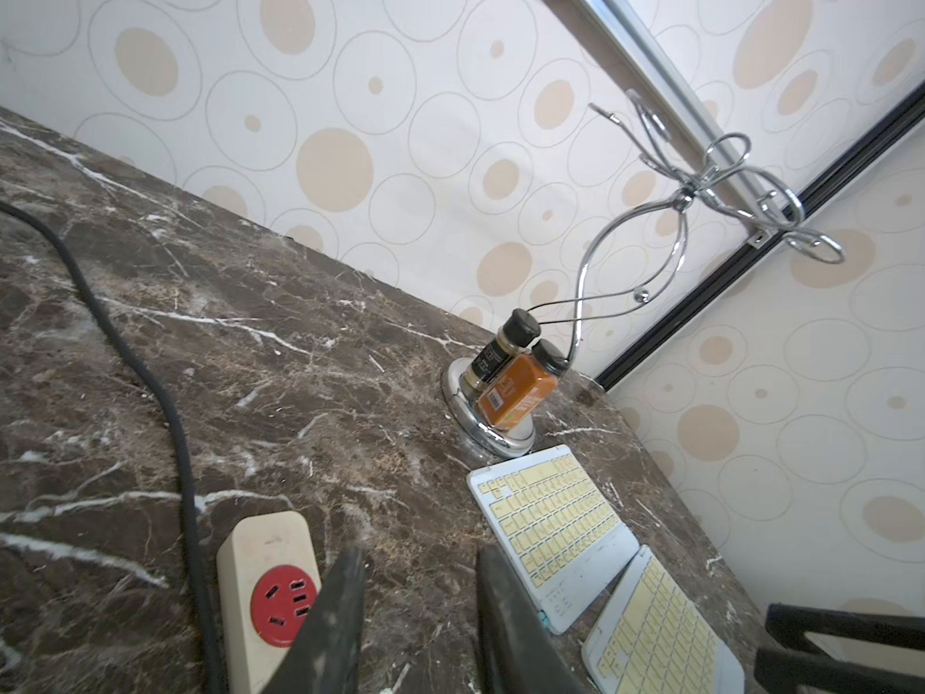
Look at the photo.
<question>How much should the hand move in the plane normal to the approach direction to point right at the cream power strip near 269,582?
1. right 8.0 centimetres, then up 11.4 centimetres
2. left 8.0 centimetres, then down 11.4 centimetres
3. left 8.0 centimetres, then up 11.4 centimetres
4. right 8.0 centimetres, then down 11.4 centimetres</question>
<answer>2</answer>
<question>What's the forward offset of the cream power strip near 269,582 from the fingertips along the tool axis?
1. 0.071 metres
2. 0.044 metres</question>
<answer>1</answer>
